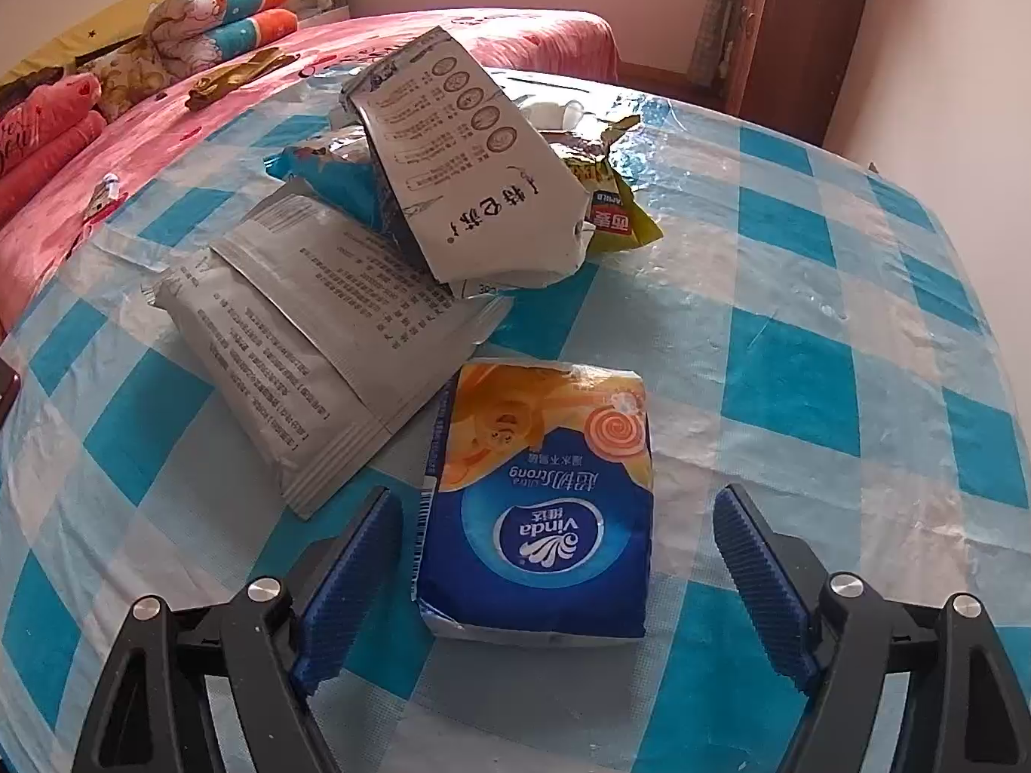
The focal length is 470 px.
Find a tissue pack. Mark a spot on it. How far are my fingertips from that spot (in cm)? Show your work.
Where the fingertips would meet: at (567, 499), depth: about 12.9 cm
Tissue pack: at (535, 499), depth: about 10.8 cm
Ahead = object depth - fingertip depth = 10.8 - 12.9 = -2.1 cm
Right of the fingertips: about -0.8 cm
Down from the fingertips: about -0.6 cm
Total distance = sqrt(ahead^2 + right^2 + down^2) = sqrt((-2.1)^2 + (-0.8)^2 + (-0.6)^2) = 2.3 cm
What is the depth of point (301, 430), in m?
0.114
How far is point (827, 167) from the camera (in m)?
0.288
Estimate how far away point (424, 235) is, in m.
0.137
